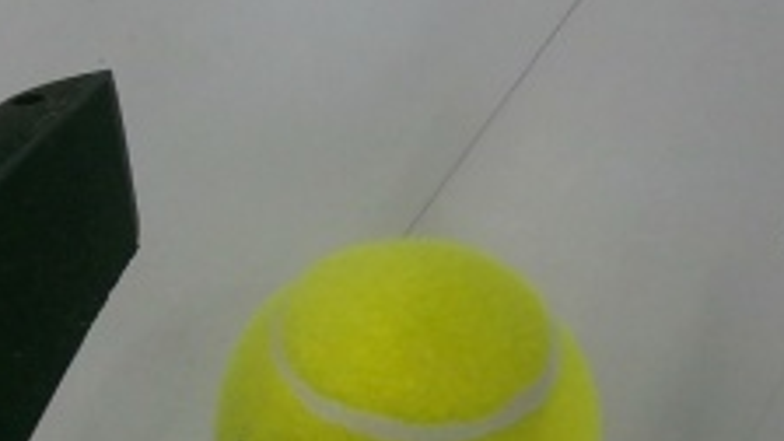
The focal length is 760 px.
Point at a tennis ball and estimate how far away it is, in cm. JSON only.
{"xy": [407, 421], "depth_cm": 10.7}
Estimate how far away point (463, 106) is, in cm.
19.0
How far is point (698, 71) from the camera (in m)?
0.200
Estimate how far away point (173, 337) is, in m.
0.166
